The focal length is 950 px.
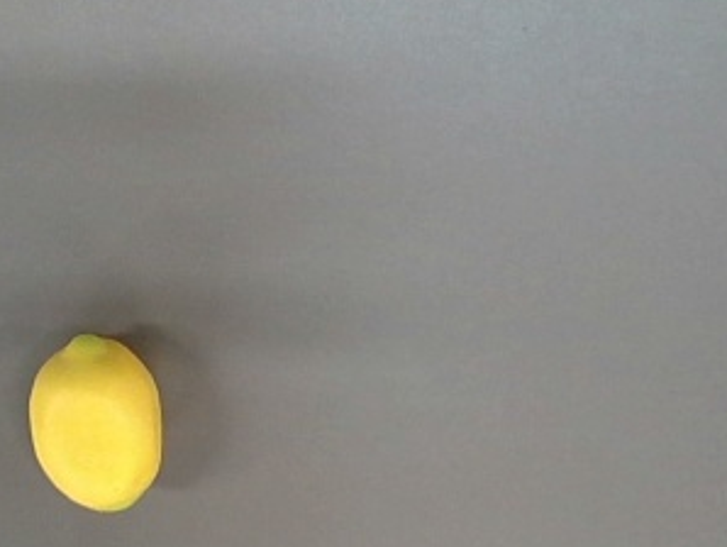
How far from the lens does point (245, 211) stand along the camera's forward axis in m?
0.465

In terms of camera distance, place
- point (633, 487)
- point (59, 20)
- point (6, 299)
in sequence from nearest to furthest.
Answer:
point (59, 20)
point (6, 299)
point (633, 487)

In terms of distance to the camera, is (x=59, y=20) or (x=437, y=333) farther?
(x=437, y=333)

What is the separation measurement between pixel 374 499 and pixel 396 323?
0.330 ft

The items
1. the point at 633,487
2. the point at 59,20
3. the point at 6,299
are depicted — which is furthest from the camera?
the point at 633,487

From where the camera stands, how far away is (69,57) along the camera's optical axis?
44.2cm

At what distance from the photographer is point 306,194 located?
464mm

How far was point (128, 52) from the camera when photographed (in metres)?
0.443

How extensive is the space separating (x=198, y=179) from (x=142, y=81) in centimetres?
5.2

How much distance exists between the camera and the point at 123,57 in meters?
0.444

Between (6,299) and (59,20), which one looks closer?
(59,20)

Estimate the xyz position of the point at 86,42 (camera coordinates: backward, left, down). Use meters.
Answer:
(-0.441, 0.129, -0.107)

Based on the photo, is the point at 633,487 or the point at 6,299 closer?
the point at 6,299

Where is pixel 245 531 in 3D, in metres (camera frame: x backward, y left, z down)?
(-0.509, 0.065, 0.142)

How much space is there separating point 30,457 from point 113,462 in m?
0.077

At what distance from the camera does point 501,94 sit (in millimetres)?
456

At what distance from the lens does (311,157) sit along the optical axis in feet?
1.508

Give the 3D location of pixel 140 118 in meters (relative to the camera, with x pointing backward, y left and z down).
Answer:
(-0.451, 0.106, -0.073)

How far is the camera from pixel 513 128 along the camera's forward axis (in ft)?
1.510

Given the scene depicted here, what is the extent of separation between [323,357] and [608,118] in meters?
0.183

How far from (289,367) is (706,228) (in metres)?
0.221

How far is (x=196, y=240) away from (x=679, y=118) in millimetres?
241

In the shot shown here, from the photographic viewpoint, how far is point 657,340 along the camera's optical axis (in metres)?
0.491
